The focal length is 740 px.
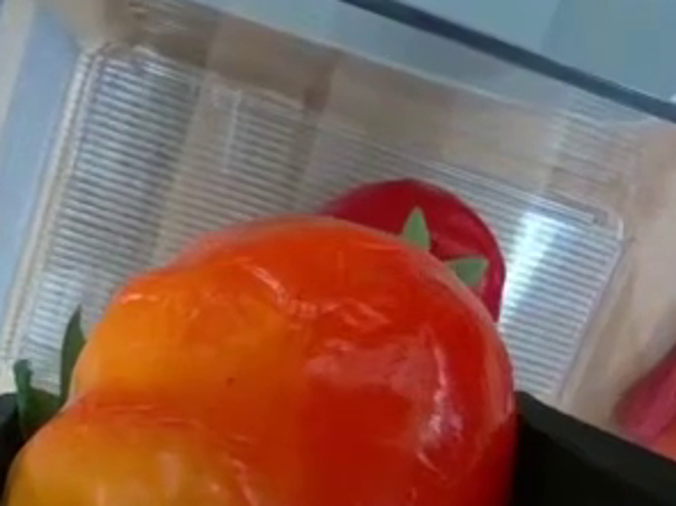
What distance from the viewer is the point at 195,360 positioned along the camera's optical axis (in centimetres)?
8.1

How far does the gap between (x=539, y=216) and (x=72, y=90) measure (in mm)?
175

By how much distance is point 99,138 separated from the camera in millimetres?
246

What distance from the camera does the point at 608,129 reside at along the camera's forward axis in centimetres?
29.5

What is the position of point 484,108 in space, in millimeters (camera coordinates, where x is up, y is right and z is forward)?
(51, 50, 282)

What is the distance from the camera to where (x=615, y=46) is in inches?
9.51

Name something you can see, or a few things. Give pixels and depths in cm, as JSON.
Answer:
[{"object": "red-orange tomato", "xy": [257, 484], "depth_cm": 7.4}]

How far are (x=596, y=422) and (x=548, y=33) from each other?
0.15 metres

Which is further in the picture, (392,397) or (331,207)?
(331,207)

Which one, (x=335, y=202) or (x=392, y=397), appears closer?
(x=392, y=397)

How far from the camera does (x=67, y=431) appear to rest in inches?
3.02

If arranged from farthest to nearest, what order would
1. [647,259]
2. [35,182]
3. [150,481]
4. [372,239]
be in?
[647,259], [35,182], [372,239], [150,481]

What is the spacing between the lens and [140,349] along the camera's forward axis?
0.276 feet

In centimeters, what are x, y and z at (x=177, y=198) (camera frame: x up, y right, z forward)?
(1.9, -5.6, 25.7)

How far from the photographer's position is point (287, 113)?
0.26 m

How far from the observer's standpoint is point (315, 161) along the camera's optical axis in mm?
267

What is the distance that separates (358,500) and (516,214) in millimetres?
226

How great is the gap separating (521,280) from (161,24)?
6.33 inches
